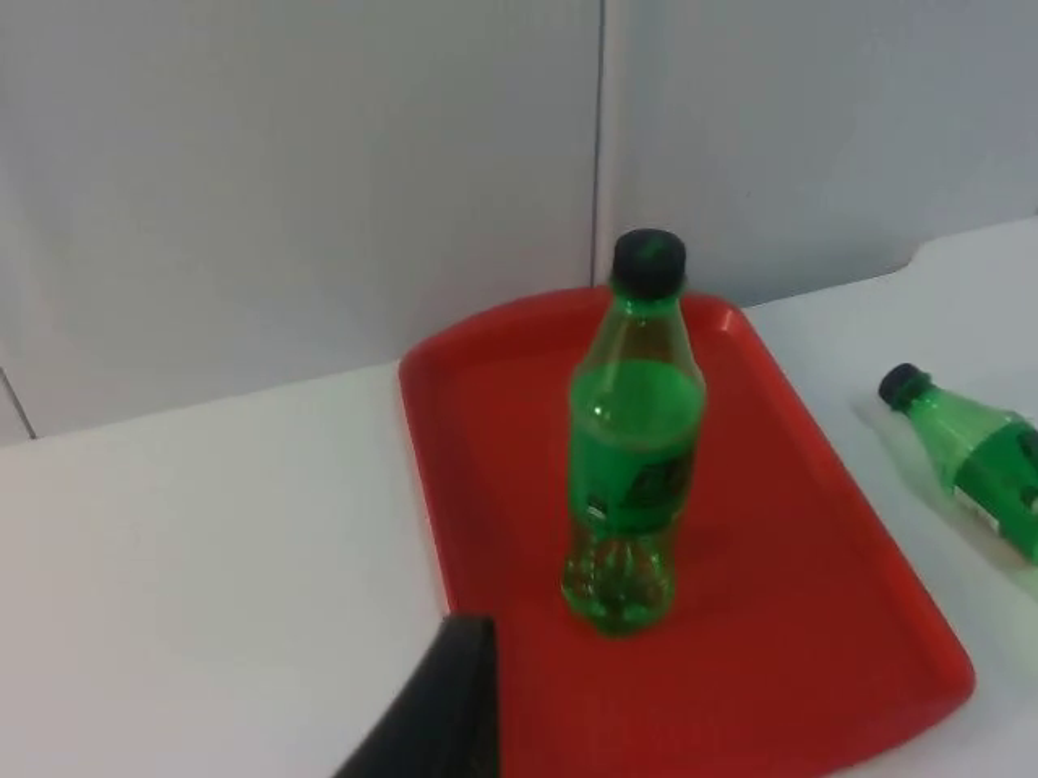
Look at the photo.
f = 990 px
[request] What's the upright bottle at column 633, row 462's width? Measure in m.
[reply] 0.057 meters.
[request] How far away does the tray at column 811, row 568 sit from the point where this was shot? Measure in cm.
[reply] 57.4 centimeters.
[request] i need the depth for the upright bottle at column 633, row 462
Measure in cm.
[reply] 43.8 centimeters.
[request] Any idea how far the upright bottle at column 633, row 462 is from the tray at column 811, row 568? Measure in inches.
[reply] 7.6 inches.
